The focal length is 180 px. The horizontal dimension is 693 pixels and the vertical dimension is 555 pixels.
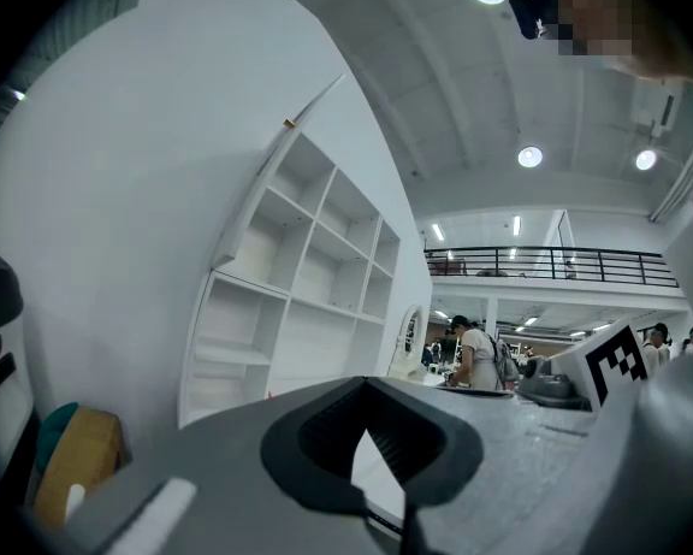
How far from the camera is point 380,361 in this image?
147.7cm

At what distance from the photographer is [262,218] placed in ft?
2.506

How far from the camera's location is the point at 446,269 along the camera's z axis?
3.742 metres

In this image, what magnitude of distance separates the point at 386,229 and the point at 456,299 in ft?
12.475

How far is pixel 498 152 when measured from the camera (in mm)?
3103

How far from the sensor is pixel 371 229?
1.026 meters

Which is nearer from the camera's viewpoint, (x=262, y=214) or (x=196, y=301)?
(x=196, y=301)

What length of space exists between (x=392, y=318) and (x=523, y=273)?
3.825m

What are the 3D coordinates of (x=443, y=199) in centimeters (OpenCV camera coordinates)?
(250.5, -209.0, 421.5)

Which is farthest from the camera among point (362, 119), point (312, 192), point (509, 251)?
point (509, 251)

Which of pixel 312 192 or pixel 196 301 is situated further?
pixel 312 192

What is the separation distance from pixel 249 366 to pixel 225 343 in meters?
0.143

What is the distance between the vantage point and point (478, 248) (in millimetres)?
3510

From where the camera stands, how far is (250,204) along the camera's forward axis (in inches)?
10.67

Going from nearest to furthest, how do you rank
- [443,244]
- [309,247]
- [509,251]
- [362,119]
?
[309,247] < [362,119] < [509,251] < [443,244]

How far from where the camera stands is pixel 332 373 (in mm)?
1059

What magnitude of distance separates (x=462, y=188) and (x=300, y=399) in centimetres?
545.8

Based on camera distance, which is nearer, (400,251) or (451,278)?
(400,251)

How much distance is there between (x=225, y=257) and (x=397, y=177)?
1.831 m

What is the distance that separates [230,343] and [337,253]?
65.9 centimetres

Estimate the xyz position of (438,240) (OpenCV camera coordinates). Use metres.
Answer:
(2.963, -1.240, 5.429)

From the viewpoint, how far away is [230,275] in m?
0.484

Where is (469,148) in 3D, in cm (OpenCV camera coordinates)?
(294.8, -322.4, 339.0)
